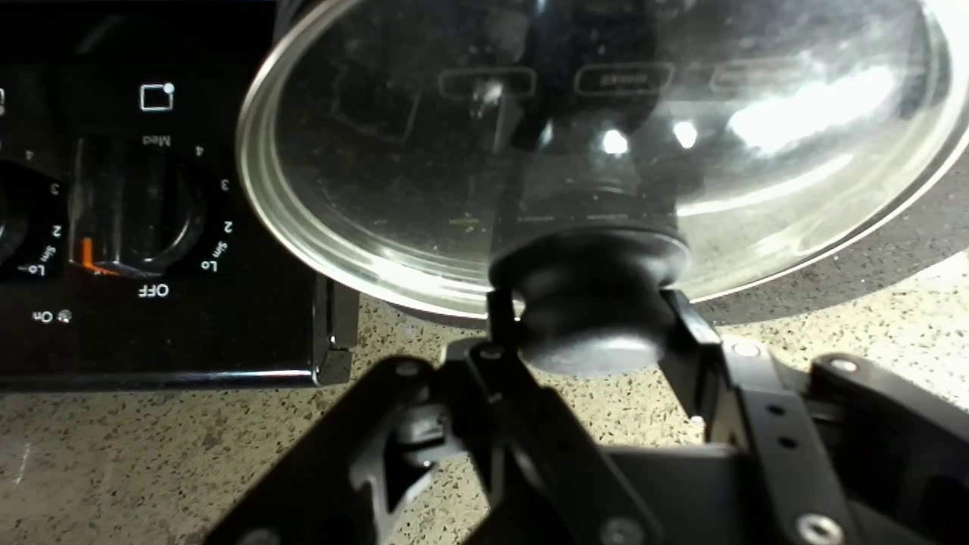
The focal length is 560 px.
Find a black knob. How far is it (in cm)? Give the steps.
Pixel: (136, 203)
Edges: (128, 277), (145, 147)
Apparent size = √((145 − 128)² + (277 − 147)²) = 131 px
Physical size ≈ 5.1 cm
Distance from the camera = focal length × physical size / apparent size = 560 × 5.1 / 131 = 21.8 cm
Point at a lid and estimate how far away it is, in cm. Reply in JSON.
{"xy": [462, 127], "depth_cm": 13.4}
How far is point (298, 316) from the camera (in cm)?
23.4
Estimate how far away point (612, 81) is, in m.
0.122
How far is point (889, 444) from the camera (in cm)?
10.8
